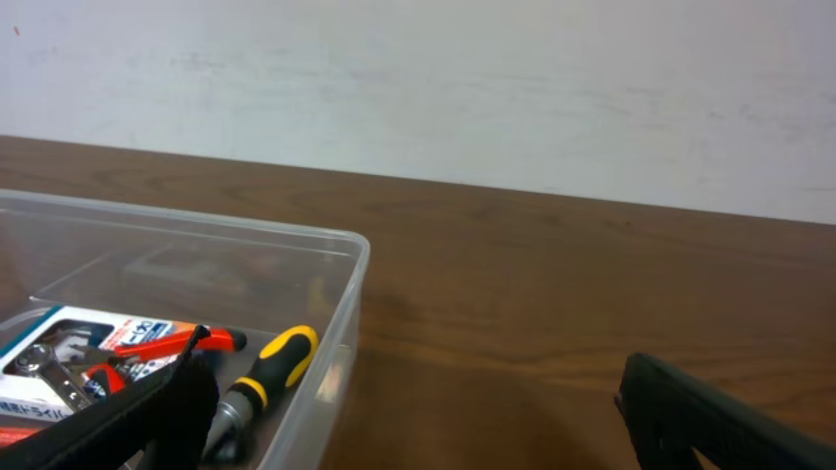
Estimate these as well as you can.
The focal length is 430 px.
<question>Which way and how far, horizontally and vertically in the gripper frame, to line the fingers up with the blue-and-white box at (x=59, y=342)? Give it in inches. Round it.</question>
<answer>The gripper should go 10 inches left and 5 inches down.</answer>
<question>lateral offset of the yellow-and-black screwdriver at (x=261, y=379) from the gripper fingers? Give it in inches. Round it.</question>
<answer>My estimate is 4 inches left.</answer>
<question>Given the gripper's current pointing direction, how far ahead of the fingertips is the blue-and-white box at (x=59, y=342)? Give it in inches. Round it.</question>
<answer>Estimated 6 inches.</answer>
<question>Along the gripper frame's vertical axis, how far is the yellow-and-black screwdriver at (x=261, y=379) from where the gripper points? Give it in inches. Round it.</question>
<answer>It's 5 inches down in the gripper's frame.</answer>
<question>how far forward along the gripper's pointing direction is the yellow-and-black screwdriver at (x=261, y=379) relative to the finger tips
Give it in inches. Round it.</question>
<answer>Approx. 5 inches.</answer>
